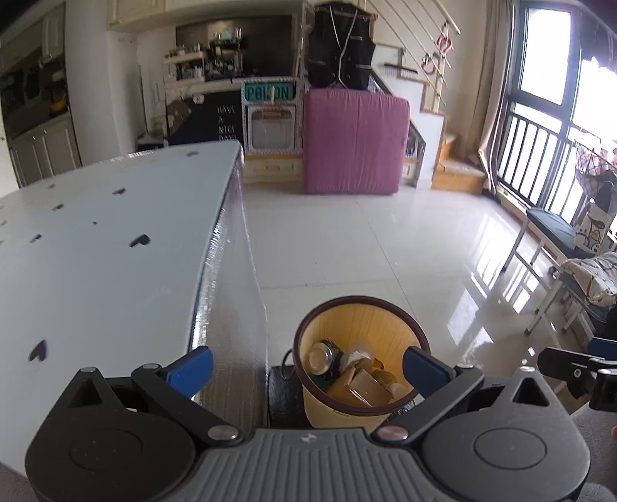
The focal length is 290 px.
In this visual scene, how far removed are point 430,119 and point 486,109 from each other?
32.43 inches

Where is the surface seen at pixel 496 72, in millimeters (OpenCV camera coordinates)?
(1738, -1914, 1689)

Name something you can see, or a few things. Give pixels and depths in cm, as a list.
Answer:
- glossy white tiled floor [386, 239]: 167.1 cm

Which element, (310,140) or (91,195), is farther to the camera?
(310,140)

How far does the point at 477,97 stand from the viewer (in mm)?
2032

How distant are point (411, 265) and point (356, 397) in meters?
1.12

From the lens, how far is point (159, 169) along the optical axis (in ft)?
1.61

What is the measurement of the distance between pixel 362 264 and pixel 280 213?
0.67 metres

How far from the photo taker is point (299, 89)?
5.510 feet

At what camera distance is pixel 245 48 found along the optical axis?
67.71 inches

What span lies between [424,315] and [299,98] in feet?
5.32

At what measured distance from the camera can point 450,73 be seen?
1.93 meters

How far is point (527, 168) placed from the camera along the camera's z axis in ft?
6.15

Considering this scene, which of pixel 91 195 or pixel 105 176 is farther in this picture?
pixel 105 176

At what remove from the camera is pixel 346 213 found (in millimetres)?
1865

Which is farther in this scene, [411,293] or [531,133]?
[531,133]

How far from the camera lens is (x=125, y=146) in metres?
1.81

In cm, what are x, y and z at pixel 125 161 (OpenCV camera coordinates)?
(-44.2, -28.8, 55.4)
